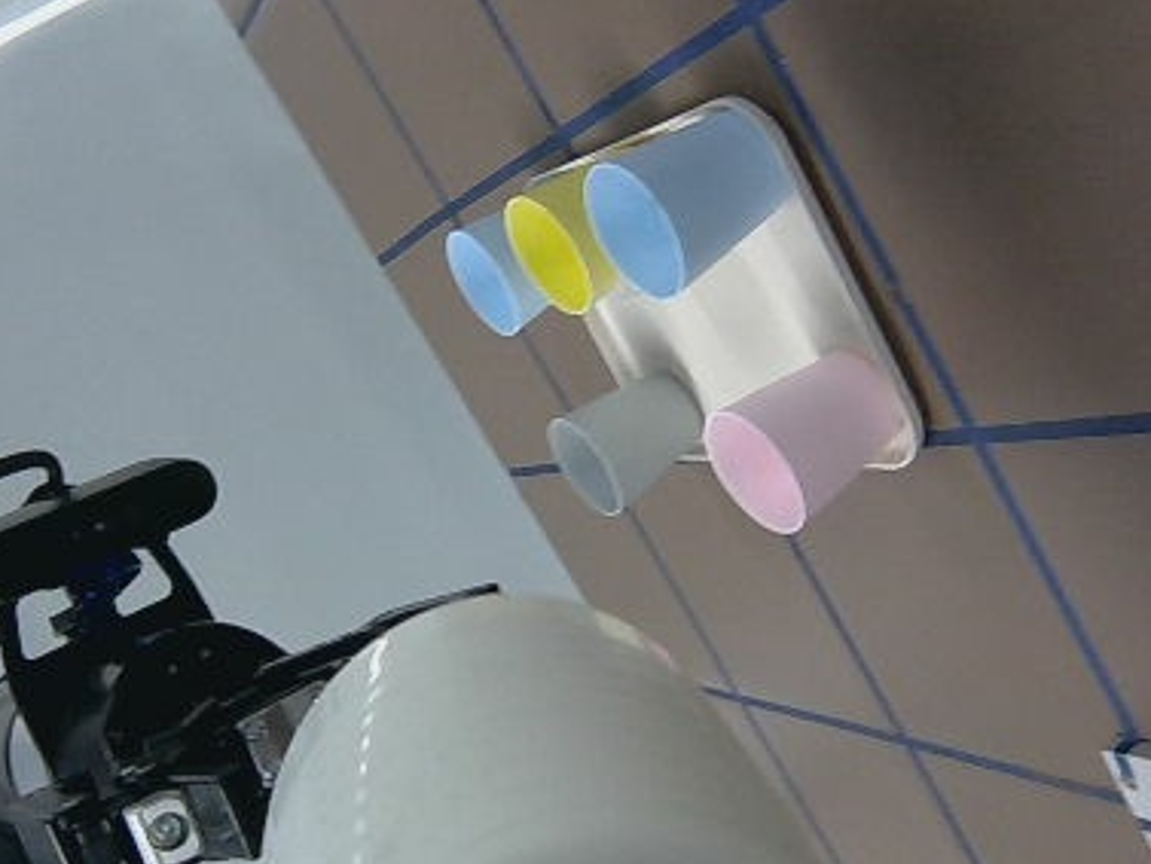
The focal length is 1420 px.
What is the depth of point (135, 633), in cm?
45.8
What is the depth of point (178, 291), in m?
2.361
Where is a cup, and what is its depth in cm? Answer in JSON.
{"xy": [789, 447], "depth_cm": 71.7}
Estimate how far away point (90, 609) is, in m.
0.462
